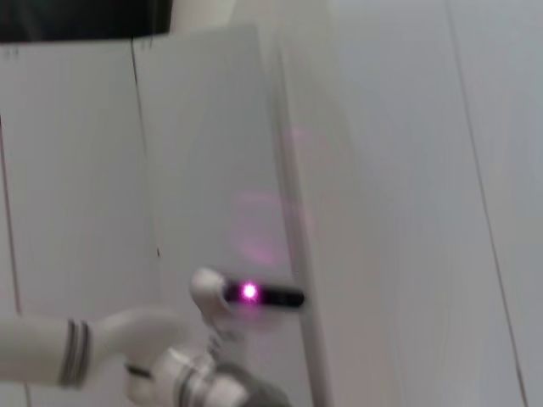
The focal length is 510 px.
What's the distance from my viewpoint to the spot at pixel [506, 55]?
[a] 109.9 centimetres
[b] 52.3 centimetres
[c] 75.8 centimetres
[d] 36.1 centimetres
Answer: [b]
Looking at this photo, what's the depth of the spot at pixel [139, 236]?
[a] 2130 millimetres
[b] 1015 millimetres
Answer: [b]
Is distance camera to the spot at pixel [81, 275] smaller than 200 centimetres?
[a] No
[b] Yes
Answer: [b]
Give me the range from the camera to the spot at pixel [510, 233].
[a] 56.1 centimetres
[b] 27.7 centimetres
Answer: [a]
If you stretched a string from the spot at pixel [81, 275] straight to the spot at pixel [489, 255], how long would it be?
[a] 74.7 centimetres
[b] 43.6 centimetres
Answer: [a]
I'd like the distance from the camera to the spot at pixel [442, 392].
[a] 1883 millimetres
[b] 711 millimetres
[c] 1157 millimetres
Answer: [b]
